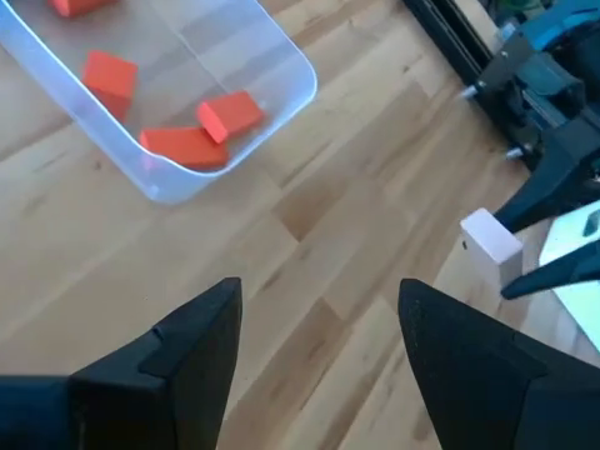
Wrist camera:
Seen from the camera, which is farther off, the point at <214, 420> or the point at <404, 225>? The point at <404, 225>.
